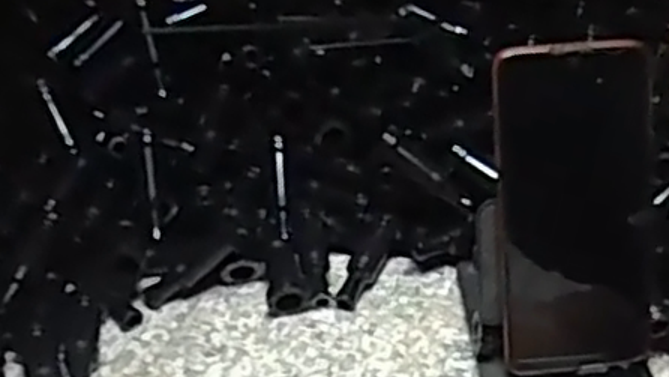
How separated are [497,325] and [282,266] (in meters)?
0.144

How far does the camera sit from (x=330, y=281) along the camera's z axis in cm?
57.6

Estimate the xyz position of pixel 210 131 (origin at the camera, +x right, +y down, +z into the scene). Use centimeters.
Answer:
(-7.7, -3.5, 62.7)

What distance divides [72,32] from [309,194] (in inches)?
8.71

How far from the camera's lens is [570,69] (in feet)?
1.495

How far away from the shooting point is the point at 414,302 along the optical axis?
22.36 inches

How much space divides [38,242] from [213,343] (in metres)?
0.120

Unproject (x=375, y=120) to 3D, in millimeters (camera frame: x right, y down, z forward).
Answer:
(26, -41, 586)

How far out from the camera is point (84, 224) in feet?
1.979

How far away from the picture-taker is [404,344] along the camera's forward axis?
540mm

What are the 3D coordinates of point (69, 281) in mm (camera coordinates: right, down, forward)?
(-154, 56, 590)

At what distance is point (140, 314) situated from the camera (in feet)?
1.873

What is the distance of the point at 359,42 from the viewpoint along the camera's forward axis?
1.943ft

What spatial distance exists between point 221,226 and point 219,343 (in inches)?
2.72

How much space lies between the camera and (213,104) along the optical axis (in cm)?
63.5

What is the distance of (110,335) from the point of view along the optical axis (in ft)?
1.837

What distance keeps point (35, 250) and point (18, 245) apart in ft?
0.033
